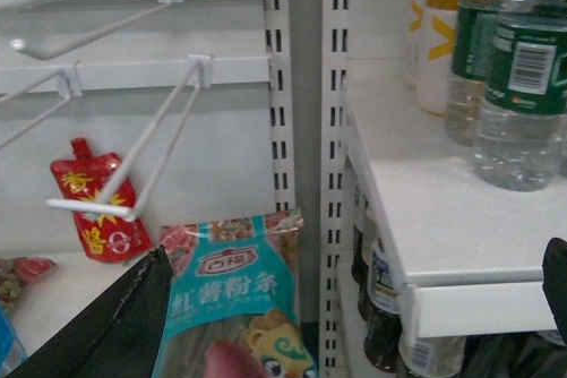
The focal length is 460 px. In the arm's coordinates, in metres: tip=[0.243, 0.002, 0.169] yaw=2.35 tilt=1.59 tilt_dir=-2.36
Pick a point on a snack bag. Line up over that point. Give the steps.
Snack bag: pixel (230, 338)
Going straight down, the gripper lands: below the picture
Gap right in the picture ~ -0.092 m
Gap up in the picture ~ 0.237 m
Picture right, in the arm's axes = (cos(yaw), sin(yaw)) = (cos(2.35), sin(2.35)) = (-0.703, 0.711)
Picture up, in the arm's axes = (-sin(yaw), cos(yaw)) = (-0.711, -0.703)
Move = gap right * picture right + gap up * picture up = -0.092 * (-0.703, 0.711) + 0.237 * (-0.711, -0.703) = (-0.104, -0.232) m
Goal = tip + move = (0.243, 0.002) + (-0.104, -0.232) = (0.139, -0.230) m
Distance to move = sqrt((-0.104)**2 + (-0.232)**2) = 0.254 m
Lined up already (within 0.02 m)? 0.254 >= 0.02, so no
